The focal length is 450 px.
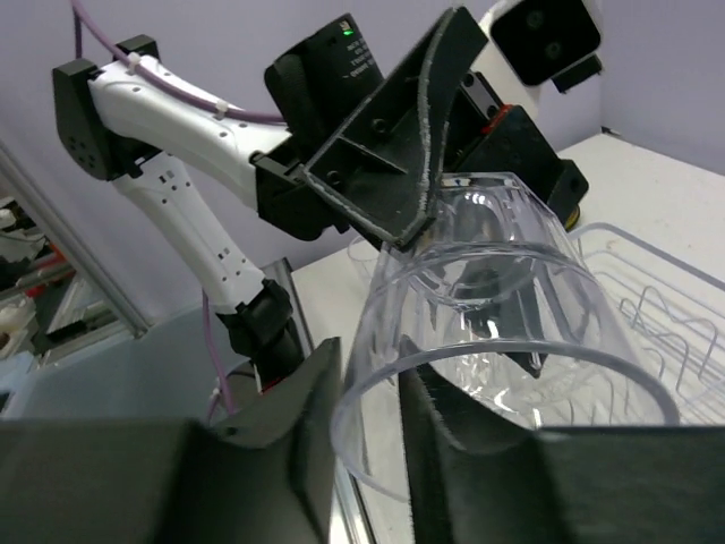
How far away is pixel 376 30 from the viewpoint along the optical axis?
72.3 cm

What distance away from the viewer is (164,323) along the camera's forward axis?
856mm

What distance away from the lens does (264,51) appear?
68.4cm

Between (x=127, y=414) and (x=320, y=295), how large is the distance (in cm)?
35.4

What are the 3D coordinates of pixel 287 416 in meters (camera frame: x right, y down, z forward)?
(-0.016, 0.025, 0.082)

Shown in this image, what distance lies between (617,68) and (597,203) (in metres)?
0.320

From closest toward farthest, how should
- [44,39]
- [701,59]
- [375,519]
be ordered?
[375,519] → [44,39] → [701,59]

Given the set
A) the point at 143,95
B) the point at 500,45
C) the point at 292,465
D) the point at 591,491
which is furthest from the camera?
the point at 143,95

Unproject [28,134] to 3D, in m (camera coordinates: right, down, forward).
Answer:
(-0.503, -0.212, 0.646)

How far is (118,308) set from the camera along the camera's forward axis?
2.641 ft

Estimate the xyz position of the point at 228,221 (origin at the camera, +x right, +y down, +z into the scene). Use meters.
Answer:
(-0.263, -0.106, 0.817)

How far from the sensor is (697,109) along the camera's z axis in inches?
28.91

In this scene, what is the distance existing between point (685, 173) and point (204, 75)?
2.593ft

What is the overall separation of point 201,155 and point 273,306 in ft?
0.813

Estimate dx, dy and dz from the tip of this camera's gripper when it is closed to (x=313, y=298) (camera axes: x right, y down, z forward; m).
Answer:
(-0.099, 0.016, 0.621)

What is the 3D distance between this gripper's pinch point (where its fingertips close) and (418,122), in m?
0.080

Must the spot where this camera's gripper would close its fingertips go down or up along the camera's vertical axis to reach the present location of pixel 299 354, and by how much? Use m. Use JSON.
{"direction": "down", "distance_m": 0.090}

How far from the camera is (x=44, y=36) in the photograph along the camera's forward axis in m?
0.593

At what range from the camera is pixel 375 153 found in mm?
169

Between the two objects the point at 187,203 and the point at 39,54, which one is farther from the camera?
the point at 39,54

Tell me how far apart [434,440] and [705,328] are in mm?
567

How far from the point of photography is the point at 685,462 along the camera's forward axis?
3.2 centimetres

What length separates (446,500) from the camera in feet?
0.211

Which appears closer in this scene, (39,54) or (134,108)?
(134,108)

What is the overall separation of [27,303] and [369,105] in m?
1.454

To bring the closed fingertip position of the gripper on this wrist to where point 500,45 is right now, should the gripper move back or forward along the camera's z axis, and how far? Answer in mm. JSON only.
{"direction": "forward", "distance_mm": 66}

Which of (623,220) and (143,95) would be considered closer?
(143,95)
